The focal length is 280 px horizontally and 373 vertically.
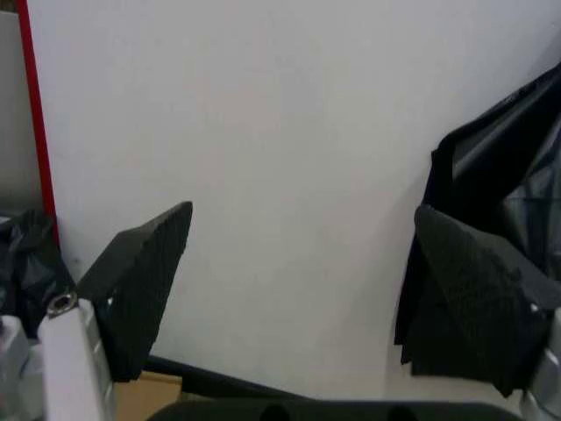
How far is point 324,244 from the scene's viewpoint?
47.9cm

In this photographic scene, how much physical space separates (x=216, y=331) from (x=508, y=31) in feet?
1.892

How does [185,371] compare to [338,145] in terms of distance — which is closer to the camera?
[338,145]

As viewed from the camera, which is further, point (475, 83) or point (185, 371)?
point (185, 371)

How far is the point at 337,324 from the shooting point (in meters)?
0.523

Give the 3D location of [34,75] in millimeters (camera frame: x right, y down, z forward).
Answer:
(-403, -172, 460)

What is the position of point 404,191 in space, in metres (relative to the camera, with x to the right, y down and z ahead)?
(0.191, -0.028, 0.439)

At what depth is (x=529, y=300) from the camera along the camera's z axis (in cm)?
7.3

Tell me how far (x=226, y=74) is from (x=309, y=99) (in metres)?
0.126

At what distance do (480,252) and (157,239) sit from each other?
106 mm

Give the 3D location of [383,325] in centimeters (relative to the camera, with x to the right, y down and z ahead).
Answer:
(18.4, 14.8, 51.2)

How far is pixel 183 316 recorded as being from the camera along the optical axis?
0.556 metres

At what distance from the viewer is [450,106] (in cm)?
39.8

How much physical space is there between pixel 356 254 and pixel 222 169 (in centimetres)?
24.5

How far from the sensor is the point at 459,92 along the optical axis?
392 millimetres

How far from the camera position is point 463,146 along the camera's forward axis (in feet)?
1.237

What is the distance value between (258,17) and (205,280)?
1.118 feet

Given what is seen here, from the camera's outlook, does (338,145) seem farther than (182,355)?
No

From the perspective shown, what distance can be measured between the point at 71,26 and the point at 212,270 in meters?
0.359

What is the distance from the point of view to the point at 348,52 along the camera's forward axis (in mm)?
393

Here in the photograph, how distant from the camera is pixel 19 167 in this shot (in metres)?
0.736
